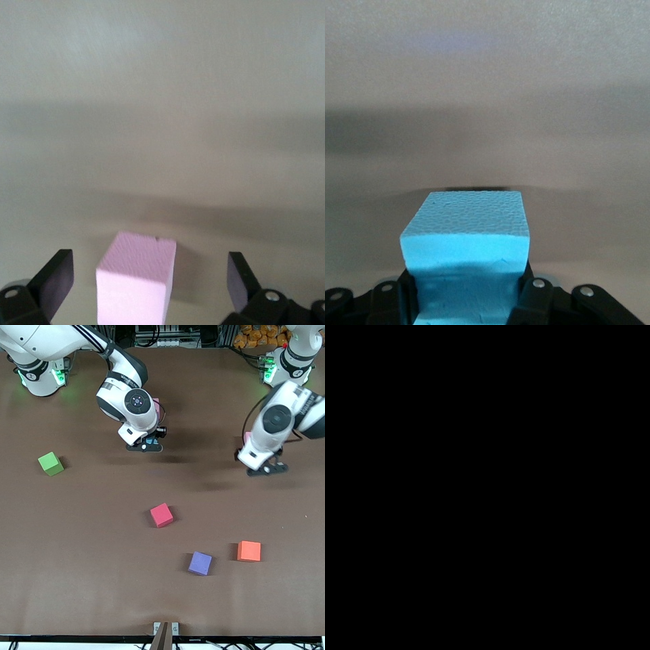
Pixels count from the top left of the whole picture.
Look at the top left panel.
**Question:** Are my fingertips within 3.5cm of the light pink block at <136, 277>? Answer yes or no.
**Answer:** no

